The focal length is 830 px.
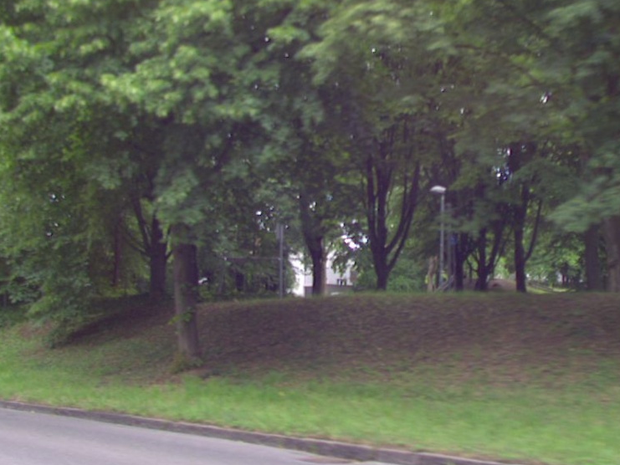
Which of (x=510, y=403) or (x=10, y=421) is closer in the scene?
(x=510, y=403)

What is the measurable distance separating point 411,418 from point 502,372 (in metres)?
2.72

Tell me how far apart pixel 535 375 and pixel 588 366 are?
829 mm

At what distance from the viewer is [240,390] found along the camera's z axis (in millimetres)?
15324

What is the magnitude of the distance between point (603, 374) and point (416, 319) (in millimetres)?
5482

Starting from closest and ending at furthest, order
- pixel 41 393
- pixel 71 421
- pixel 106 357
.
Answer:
pixel 71 421, pixel 41 393, pixel 106 357

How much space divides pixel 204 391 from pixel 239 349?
158 inches

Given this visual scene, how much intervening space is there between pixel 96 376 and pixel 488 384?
9919mm

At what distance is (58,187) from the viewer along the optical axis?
19493 millimetres

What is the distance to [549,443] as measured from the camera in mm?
8753

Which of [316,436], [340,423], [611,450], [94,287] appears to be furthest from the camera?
[94,287]

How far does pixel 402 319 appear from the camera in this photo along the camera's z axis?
17.5m

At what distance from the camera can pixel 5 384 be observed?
61.7 ft

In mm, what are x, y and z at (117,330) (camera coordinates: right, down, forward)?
(-5496, 2768, 24101)

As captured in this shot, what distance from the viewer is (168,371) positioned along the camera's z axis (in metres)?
18.1

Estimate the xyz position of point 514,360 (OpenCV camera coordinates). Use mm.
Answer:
(3437, 2084, 13697)

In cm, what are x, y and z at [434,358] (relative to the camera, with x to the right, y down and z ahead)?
(228, 223, 1498)

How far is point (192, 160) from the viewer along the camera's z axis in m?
14.2

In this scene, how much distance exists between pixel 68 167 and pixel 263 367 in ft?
21.1

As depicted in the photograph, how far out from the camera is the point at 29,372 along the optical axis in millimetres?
21746

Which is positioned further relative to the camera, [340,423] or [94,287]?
[94,287]

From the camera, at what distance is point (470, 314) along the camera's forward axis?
1676 cm

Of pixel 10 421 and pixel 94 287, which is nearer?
pixel 10 421
